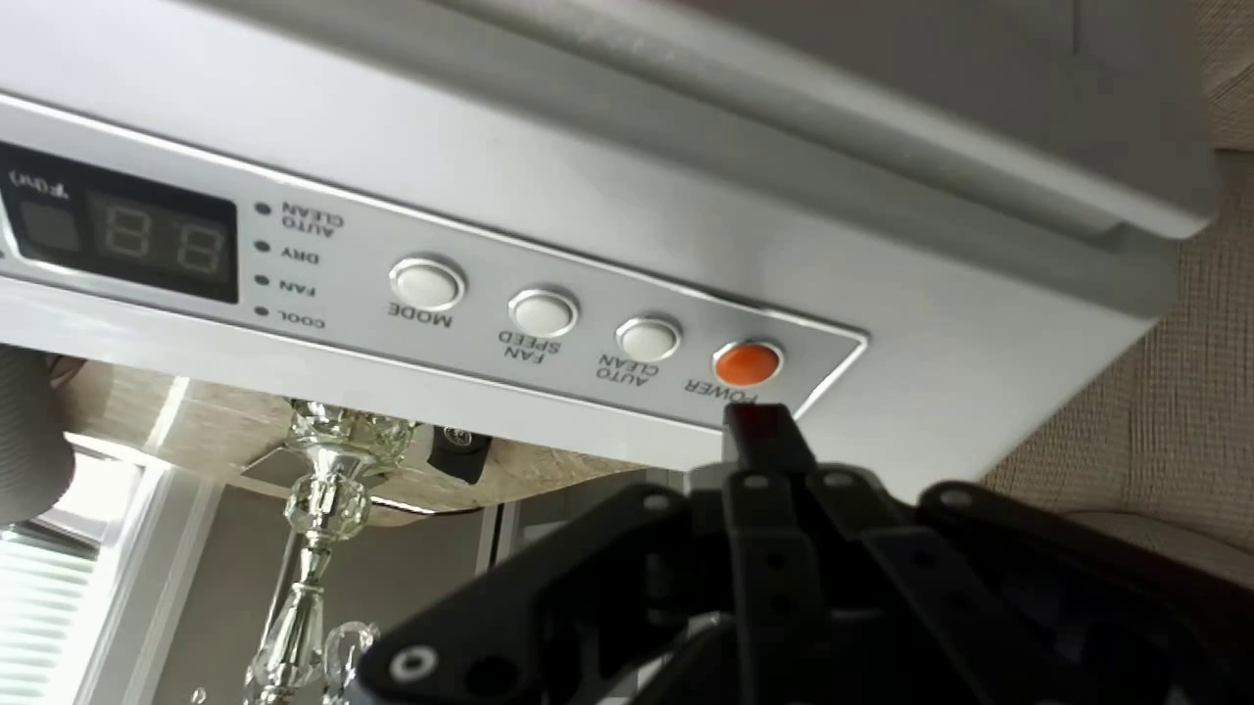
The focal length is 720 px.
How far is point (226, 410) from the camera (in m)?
0.85
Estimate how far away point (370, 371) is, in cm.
17.5
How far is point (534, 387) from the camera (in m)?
0.18
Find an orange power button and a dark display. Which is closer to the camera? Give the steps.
Orange power button: pixel (748, 363), depth ≈ 17.5 cm
Dark display: pixel (121, 229), depth ≈ 13.9 cm
Compare the depths: 13.9 < 17.5
Closer: dark display
